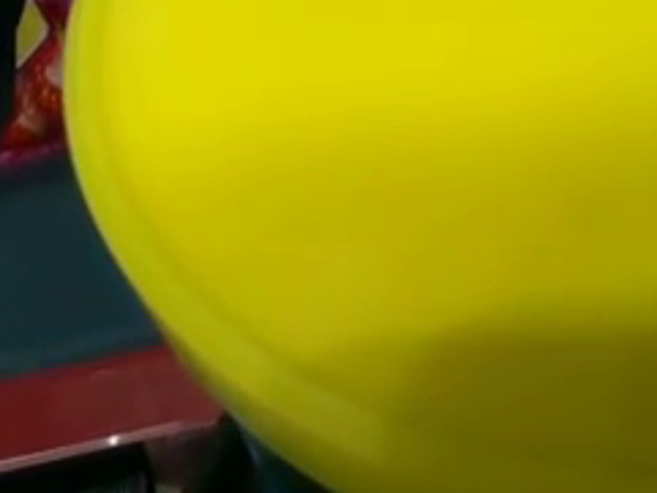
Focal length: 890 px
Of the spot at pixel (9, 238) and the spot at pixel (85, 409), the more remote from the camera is the spot at pixel (9, 238).
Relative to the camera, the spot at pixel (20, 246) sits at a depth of 18 in.
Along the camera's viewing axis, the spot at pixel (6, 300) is 17 in out.
